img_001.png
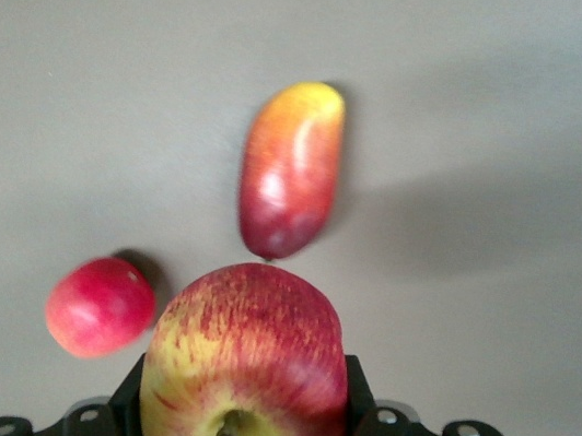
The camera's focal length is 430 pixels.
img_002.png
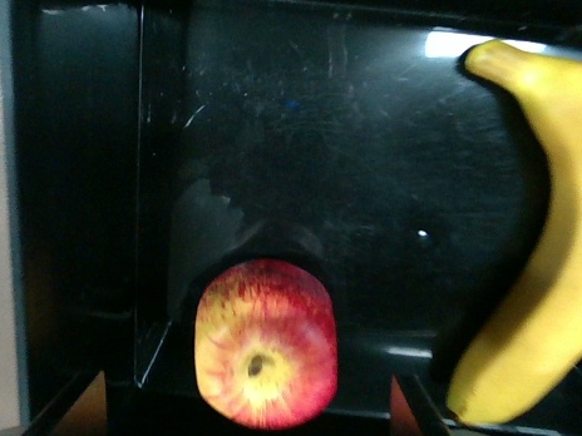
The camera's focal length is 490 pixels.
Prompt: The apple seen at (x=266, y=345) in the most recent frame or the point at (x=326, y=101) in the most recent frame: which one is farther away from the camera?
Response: the point at (x=326, y=101) in the most recent frame

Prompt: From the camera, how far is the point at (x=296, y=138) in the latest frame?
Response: roughly 24.2 centimeters

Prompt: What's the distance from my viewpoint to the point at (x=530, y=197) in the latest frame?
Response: roughly 24.6 centimeters

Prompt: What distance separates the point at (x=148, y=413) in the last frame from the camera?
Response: roughly 26.8 centimeters

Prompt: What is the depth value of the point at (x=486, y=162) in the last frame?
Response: roughly 24.2 centimeters

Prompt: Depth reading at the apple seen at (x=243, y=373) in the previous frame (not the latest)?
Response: roughly 11.4 centimeters

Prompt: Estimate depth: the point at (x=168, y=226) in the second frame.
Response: roughly 25.6 centimeters

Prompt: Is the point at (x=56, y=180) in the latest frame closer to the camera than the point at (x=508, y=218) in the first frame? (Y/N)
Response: Y

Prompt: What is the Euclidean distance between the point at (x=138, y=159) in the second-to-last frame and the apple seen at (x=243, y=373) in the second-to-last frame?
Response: roughly 26.1 centimeters

